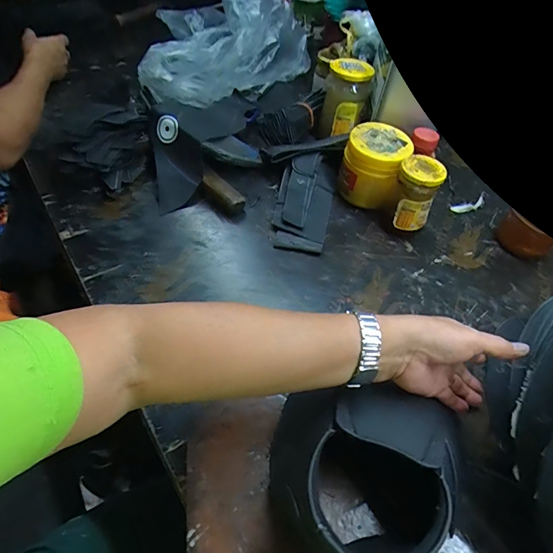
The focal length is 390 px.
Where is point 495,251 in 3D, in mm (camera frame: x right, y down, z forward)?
(318, -36, 568)

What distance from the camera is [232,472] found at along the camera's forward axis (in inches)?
13.36

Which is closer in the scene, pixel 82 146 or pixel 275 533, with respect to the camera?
pixel 275 533

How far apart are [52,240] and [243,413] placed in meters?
0.558

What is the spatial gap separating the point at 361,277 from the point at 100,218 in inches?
14.64

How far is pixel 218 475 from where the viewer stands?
1.107 ft

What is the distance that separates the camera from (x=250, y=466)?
0.343 meters

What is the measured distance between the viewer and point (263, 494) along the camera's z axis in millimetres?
330

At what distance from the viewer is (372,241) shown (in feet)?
1.838

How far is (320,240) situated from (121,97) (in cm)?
36.2

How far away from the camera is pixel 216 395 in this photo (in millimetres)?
291

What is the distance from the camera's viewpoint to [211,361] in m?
0.272

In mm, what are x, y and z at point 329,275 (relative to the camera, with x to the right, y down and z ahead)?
(69, -1, 512)

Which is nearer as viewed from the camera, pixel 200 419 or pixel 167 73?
pixel 200 419

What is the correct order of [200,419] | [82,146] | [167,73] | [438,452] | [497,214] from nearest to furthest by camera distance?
1. [438,452]
2. [200,419]
3. [82,146]
4. [497,214]
5. [167,73]

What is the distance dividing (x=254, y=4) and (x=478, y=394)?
66.2 cm

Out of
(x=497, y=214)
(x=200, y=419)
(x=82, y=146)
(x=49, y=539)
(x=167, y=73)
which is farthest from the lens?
(x=167, y=73)

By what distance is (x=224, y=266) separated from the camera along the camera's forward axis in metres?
0.513

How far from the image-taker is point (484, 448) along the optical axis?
38.4 centimetres

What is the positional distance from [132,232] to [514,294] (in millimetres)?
522

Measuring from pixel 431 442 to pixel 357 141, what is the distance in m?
0.396

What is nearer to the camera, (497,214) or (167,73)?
(497,214)

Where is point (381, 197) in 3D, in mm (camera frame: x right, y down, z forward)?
(155, -116, 577)
